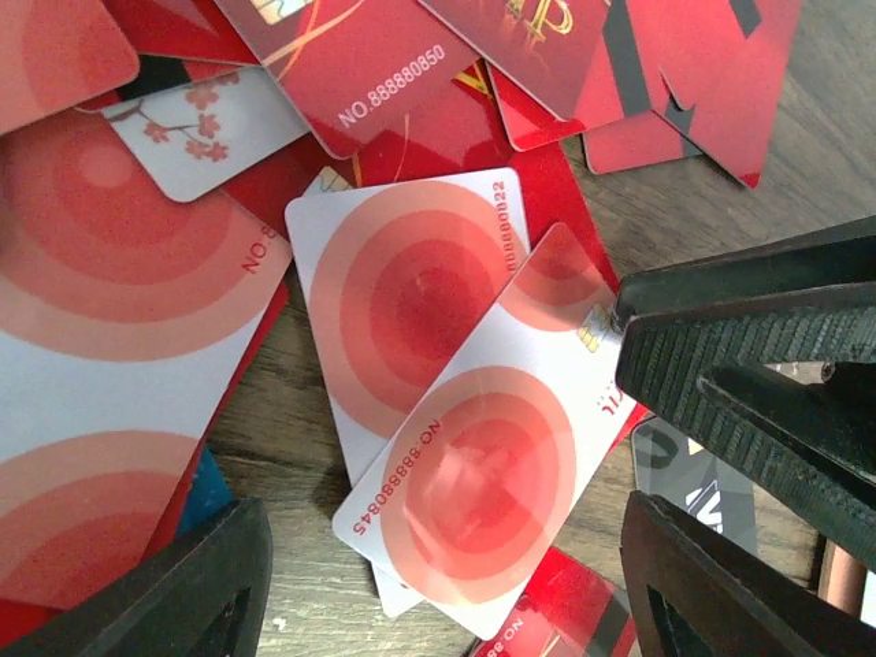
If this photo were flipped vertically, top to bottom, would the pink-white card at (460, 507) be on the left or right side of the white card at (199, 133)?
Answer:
Right
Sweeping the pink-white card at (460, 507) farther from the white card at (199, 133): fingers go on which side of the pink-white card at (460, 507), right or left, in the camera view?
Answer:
Left
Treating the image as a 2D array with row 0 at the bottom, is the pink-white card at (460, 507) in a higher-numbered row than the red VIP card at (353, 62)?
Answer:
No
